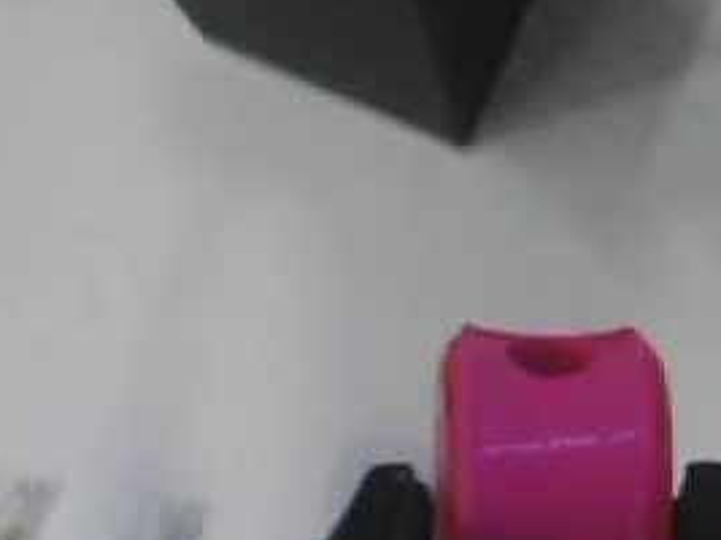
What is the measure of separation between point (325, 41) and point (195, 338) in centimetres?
8.3

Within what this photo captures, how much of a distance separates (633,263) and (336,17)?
0.098 meters

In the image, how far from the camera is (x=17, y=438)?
323 mm

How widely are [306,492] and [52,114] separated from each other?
0.111 m

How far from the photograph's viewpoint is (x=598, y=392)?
109 mm

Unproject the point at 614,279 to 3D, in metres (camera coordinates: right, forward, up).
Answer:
(0.059, 0.307, -0.002)

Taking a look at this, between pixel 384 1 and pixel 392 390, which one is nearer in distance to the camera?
pixel 384 1

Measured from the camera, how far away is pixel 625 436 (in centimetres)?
10.6

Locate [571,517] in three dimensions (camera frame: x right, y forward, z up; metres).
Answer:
(0.017, 0.105, -0.020)

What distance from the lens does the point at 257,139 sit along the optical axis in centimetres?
32.7

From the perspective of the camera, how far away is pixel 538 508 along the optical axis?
105 mm

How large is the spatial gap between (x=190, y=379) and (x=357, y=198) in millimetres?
57

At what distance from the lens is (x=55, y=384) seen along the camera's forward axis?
324 millimetres

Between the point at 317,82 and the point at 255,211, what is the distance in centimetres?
3.5

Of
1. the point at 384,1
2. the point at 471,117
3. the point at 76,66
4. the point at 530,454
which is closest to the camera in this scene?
the point at 530,454

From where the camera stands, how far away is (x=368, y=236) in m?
0.318

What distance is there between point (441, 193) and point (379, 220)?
0.016 m

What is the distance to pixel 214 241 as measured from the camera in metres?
0.324

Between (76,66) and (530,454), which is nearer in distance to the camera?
(530,454)

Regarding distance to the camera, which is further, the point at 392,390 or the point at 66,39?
the point at 66,39

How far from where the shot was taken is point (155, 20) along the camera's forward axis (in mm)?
336

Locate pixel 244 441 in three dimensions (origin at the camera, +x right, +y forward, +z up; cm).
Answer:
(-2.6, 31.4, -3.9)

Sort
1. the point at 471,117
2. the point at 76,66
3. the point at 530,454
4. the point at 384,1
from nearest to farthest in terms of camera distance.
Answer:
the point at 530,454
the point at 384,1
the point at 471,117
the point at 76,66
